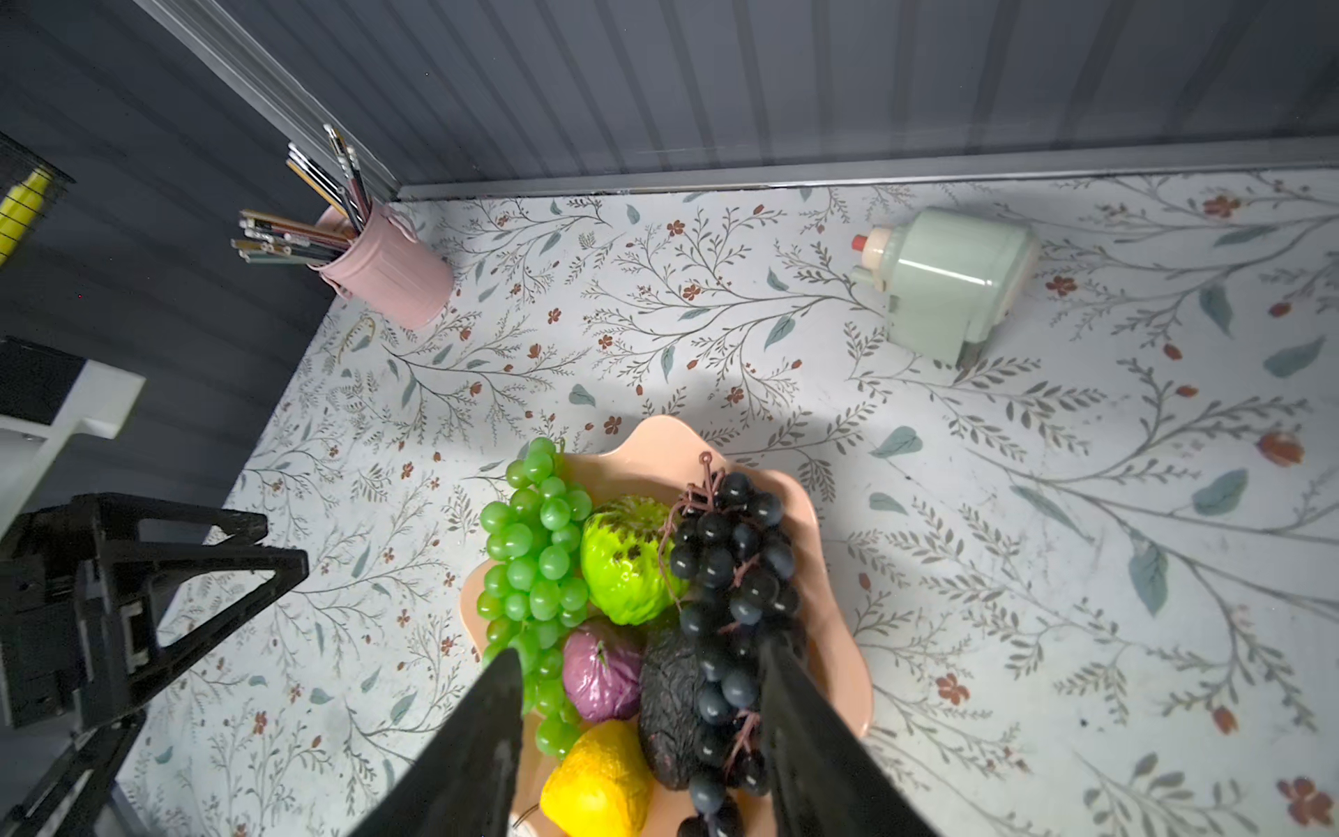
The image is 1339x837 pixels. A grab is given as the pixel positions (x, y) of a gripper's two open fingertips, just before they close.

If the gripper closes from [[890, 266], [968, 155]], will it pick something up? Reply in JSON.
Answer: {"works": false, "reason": "finger_hits_object"}

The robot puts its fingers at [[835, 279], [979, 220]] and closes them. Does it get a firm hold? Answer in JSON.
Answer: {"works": true}

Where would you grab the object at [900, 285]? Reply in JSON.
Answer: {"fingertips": [[872, 295], [1041, 264]]}

